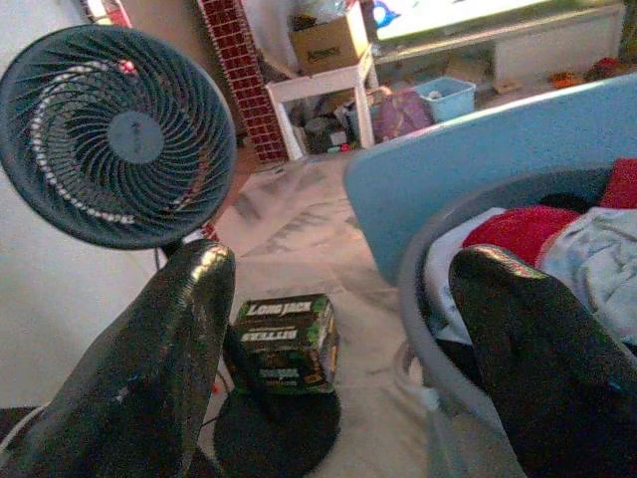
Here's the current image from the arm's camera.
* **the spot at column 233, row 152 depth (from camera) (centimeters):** 55.2
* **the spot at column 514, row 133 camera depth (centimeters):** 44.7
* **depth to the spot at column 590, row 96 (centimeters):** 43.5
